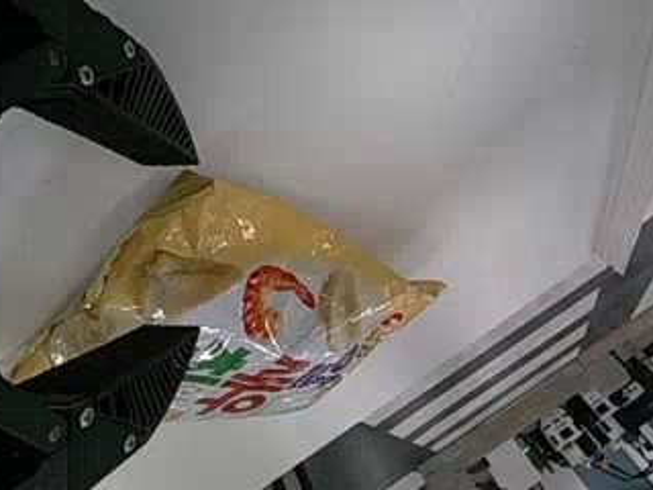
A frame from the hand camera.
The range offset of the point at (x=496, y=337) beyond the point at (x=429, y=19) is 3.14 meters.
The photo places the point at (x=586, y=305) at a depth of 3.95 meters.
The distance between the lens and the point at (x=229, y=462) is 0.53 meters.
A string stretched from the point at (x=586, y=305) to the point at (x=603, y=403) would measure 5.05 meters.
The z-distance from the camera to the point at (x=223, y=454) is 0.50 meters.
